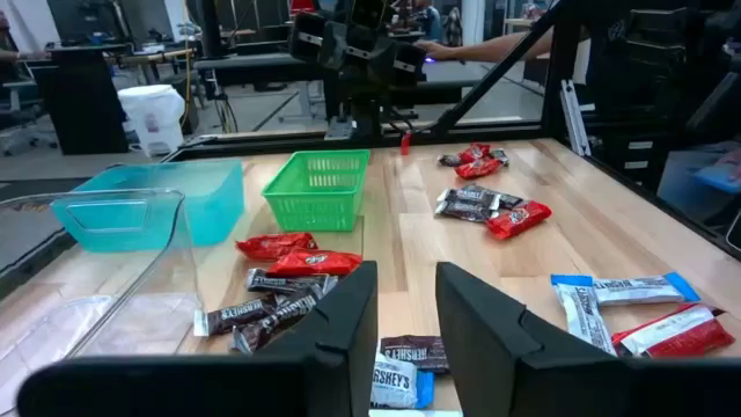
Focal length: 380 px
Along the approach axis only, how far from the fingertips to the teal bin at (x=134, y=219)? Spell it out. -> twenty-nine centimetres
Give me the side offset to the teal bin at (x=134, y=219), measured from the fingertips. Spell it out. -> twenty-eight centimetres left
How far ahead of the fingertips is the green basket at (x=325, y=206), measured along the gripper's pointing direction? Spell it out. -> thirty-one centimetres
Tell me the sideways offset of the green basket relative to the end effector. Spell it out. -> seven centimetres left
